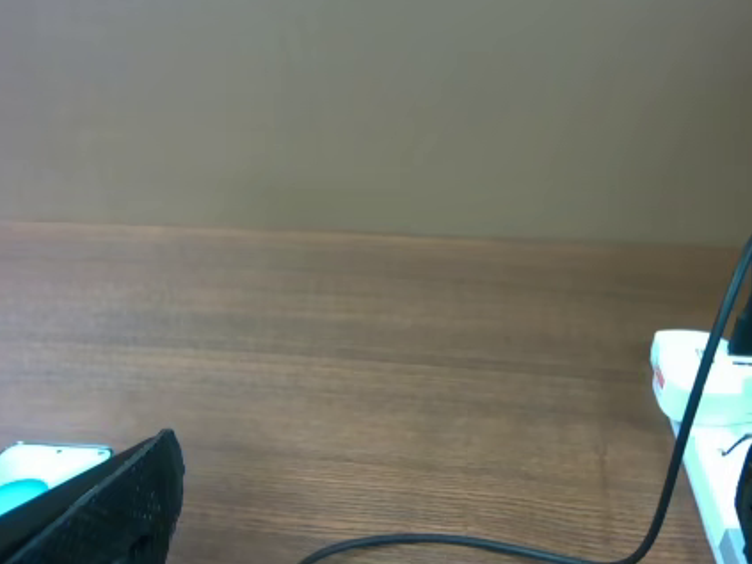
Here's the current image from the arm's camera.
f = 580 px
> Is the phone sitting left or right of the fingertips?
left
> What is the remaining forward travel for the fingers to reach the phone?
17.1 cm
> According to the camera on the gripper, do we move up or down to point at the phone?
down
